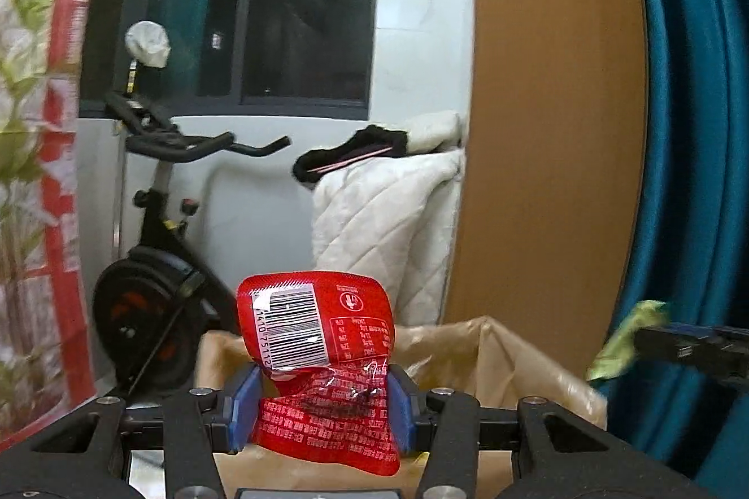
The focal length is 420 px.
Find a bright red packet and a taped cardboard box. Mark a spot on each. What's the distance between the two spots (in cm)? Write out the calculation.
Bright red packet: pixel (317, 330), depth ≈ 13.6 cm
Taped cardboard box: pixel (480, 358), depth ≈ 42.6 cm
Offset in the image plane ≈ 18.0 cm
Depth offset = 42.6 - 13.6 = 29.0 cm
Distance = √(offset in the image plane² + depth offset²) = √(18.0² + 29.0²) = 34.1 cm
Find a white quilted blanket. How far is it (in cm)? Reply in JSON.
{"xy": [383, 215], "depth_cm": 83.0}
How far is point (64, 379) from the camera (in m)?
0.95
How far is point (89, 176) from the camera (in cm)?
138.1
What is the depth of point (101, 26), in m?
1.40
